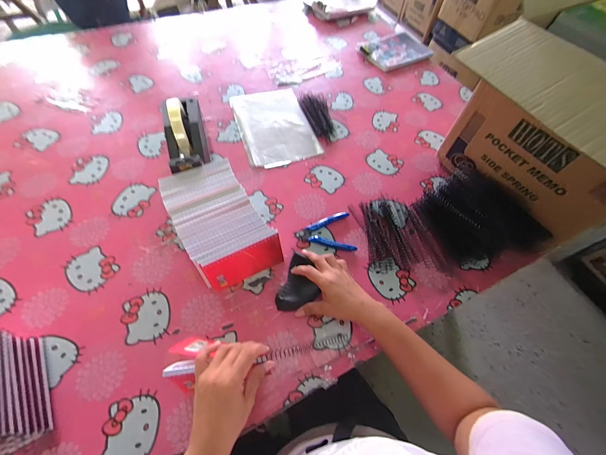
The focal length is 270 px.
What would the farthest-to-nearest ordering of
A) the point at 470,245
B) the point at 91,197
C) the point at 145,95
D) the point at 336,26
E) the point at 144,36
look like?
the point at 336,26 > the point at 144,36 > the point at 145,95 > the point at 91,197 > the point at 470,245

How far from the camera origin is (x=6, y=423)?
31.9 centimetres

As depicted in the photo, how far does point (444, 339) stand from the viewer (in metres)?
1.233

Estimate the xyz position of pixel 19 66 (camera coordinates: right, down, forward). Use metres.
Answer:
(-0.803, -0.457, 0.770)

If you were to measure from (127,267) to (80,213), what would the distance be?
6.59 inches

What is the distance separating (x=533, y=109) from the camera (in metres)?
0.345

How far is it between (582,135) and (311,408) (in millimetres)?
608

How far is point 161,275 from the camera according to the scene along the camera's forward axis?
1.591 ft

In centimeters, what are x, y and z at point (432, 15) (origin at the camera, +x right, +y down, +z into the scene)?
(81.3, -132.4, 170.0)

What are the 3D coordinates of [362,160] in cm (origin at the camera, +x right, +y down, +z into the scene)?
(14.3, -16.1, 65.5)

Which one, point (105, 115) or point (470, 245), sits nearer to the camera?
point (470, 245)

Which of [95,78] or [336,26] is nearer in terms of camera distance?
[95,78]

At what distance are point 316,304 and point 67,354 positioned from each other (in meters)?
0.391

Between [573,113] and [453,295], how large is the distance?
31.4 centimetres

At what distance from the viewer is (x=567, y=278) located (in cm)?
138.4

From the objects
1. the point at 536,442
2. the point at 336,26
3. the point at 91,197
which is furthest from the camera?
the point at 336,26

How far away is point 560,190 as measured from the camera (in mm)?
447

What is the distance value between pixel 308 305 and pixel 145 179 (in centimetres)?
44.2

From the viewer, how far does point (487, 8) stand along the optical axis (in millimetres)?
1367

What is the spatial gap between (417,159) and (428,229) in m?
0.202

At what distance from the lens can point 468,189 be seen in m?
0.523

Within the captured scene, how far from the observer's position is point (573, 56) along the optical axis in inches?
14.66

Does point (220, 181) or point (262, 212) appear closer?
point (220, 181)
